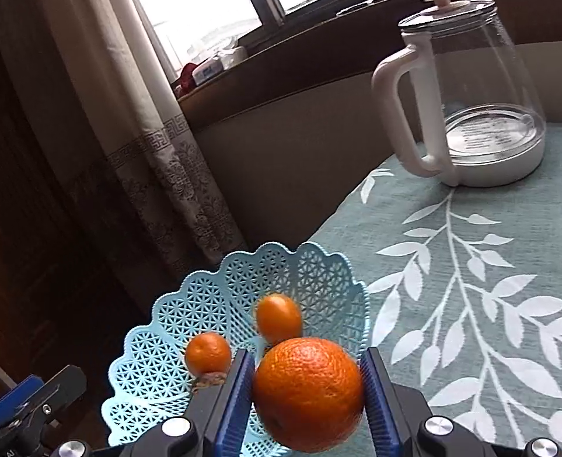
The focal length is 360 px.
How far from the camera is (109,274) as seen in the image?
5.203ft

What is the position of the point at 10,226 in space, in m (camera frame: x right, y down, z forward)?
(-1.194, -0.046, 1.253)

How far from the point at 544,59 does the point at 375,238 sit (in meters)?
0.39

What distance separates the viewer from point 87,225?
4.588 ft

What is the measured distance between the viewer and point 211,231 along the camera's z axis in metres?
0.97

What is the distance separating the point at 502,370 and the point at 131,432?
25.7 centimetres

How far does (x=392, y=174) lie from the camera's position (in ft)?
1.42

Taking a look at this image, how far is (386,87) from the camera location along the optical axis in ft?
0.98

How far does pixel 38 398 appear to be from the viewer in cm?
14.8

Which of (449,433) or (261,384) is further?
(261,384)

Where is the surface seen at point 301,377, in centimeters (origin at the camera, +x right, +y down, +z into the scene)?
(0.6, 4.4, 10.0)

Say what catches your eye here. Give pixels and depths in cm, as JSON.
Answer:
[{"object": "blue basket", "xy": [159, 348], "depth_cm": 29.6}, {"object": "big orange", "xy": [307, 394], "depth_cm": 9.7}]

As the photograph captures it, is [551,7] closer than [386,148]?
Yes

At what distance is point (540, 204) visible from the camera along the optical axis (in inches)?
10.62

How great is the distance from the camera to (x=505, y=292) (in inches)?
8.64

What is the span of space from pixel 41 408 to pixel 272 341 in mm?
180

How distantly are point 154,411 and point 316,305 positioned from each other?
15.8 cm

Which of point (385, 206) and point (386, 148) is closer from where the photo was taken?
point (385, 206)
